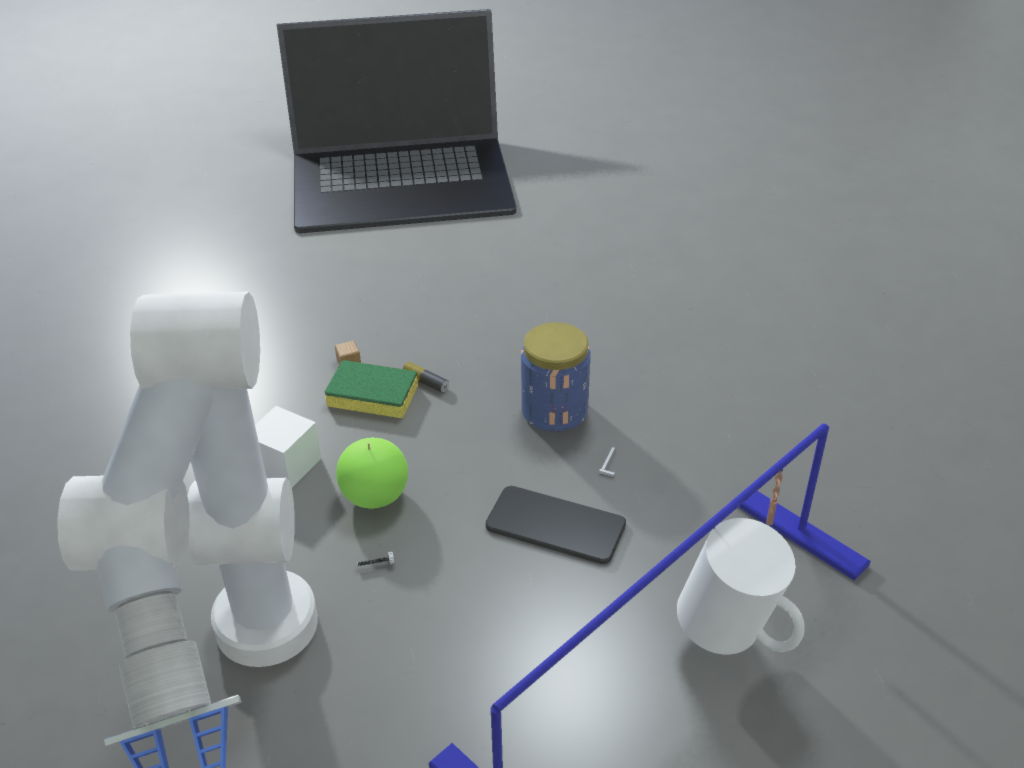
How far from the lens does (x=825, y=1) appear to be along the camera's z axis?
2437mm

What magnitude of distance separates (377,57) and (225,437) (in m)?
1.07

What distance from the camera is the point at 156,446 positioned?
93.8cm

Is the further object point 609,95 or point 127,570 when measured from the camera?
point 609,95

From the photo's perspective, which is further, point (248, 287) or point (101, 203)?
point (101, 203)

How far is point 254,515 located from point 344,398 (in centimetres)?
40.6

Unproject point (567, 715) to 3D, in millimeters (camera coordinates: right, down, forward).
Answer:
(54, 325, 1117)

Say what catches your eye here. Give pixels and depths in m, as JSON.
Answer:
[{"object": "mug", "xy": [739, 589], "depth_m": 1.047}, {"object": "block", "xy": [287, 444], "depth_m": 1.327}]

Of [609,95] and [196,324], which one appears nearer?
[196,324]

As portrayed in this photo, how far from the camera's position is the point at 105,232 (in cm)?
178.4

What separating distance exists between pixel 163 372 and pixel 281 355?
628 millimetres

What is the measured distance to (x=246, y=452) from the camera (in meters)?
1.01

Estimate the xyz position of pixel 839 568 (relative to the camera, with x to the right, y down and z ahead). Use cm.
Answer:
(35.8, 20.2, 124.6)

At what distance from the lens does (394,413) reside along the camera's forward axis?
144.3 centimetres

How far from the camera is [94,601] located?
1.23 meters

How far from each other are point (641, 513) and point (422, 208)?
27.91 inches

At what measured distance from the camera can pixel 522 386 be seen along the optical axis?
141.2cm

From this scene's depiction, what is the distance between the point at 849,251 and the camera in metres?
1.72
